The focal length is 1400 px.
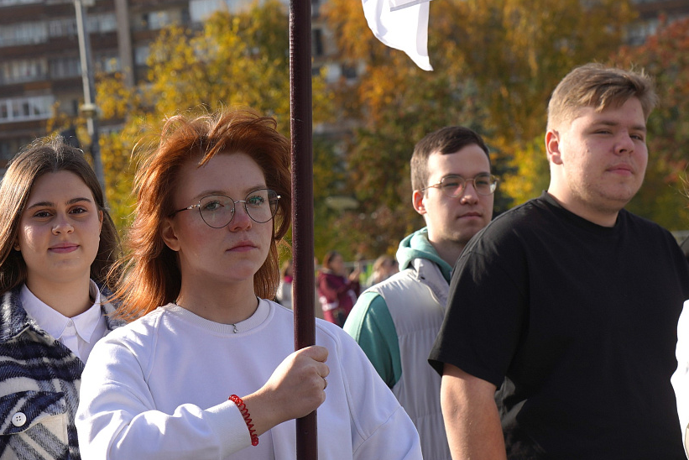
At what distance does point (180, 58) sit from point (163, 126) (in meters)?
37.7

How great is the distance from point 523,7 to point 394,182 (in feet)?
29.4

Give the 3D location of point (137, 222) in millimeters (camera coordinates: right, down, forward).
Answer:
(-463, -19, 3113)

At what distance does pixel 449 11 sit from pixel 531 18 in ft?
9.09

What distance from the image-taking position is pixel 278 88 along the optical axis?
136 feet

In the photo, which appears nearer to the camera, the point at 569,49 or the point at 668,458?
the point at 668,458

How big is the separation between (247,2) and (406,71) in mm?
26325

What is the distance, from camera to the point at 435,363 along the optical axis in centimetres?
402

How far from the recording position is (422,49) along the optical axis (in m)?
4.24

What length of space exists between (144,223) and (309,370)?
0.60 meters

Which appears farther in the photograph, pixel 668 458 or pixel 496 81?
pixel 496 81

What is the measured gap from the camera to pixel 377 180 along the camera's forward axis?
43106mm

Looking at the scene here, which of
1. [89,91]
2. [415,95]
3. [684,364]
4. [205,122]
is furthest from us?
[415,95]

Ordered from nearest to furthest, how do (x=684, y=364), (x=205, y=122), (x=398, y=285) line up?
(x=205, y=122), (x=684, y=364), (x=398, y=285)

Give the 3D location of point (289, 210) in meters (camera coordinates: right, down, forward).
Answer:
(-0.12, -0.04, 3.12)

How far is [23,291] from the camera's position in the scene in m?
4.08

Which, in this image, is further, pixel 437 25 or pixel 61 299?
pixel 437 25

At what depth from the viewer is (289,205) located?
3.15m

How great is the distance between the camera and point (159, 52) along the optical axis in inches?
1611

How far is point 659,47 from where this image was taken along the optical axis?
40224mm

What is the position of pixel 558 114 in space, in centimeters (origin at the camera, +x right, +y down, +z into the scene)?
(64, -34, 430)

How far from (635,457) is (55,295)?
1.71m

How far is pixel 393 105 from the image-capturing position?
4378 centimetres
